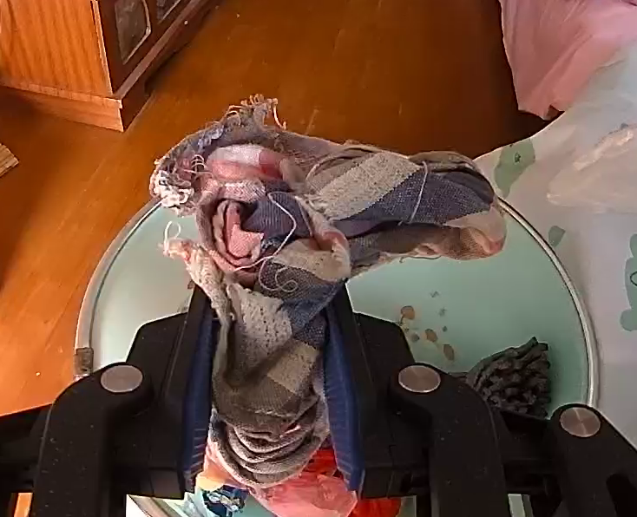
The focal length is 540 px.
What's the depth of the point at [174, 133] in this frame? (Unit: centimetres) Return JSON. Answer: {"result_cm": 113}
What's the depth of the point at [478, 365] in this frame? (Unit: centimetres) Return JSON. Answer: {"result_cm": 25}
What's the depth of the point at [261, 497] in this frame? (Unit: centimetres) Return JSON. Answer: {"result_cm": 30}
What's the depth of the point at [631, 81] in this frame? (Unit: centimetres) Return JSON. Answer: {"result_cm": 33}
